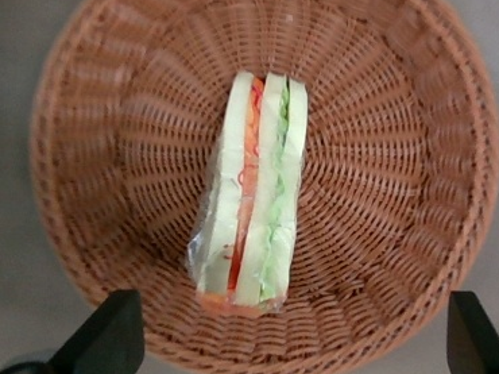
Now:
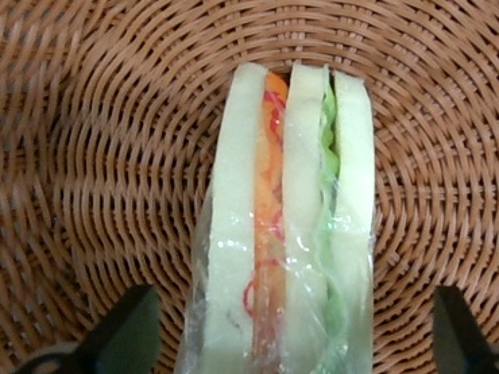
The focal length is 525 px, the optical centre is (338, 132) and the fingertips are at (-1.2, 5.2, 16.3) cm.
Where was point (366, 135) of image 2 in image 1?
[304, 113]
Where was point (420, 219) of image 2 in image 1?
[332, 164]
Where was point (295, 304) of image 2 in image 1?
[261, 182]
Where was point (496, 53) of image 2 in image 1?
[378, 75]
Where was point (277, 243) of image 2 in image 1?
[254, 157]
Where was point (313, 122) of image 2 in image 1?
[276, 102]
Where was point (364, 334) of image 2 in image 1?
[294, 200]
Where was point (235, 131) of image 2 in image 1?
[235, 103]
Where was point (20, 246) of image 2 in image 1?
[100, 171]
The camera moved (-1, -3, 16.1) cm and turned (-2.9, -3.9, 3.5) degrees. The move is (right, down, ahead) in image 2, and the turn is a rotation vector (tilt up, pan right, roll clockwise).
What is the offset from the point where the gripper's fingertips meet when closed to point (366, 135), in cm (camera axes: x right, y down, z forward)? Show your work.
In image 1: (304, 113)
Lens distortion: small
Without the rotation = (304, 113) rotated by (2.9, 3.9, -3.5) degrees = (338, 87)
Parallax in y = 87 - 135 = -48 px
Pixels from centre = 87 - 132 = -45 px
Depth = (focal length × move down - pixels from centre × move ahead) / parallax = (525 × (-3) - (-45) × 16.1) / (-48) = (-1575 - (-724.5)) / (-48) = -850.5 / (-48) = 17.7 cm
Right of the camera = (x - centre x) × depth / focal length = (366 - 338) × 17.7 / 525 = 0.9 cm
Down from the camera = (y - centre y) × depth / focal length = (135 - 132) × 17.7 / 525 = 0.1 cm
Offset = (right, down, depth) - fingertips = (0.9, 0.1, 17.7) - (-1.2, 5.2, 16.3) = (2.1, -5.1, 1.4) cm
Is that point where the fingertips would close? no
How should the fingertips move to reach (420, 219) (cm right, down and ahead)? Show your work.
In image 1: (332, 164)
Lens distortion: small
Without the rotation = (332, 164) rotated by (2.9, 3.9, -3.5) degrees = (369, 137)
Parallax in y = 137 - 219 = -82 px
Pixels from centre = 137 - 132 = 5 px
Depth = (focal length × move down - pixels from centre × move ahead) / parallax = (525 × (-3) - 5 × 16.1) / (-82) = (-1575 - 80.5) / (-82) = -1655.5 / (-82) = 20.2 cm
Right of the camera = (x - centre x) × depth / focal length = (420 - 338) × 20.2 / 525 = 3.2 cm
Down from the camera = (y - centre y) × depth / focal length = (219 - 132) × 20.2 / 525 = 3.3 cm
Offset = (right, down, depth) - fingertips = (3.2, 3.3, 20.2) - (-1.2, 5.2, 16.3) = (4.4, -1.9, 3.9) cm
Is that point where the fingertips would close? no
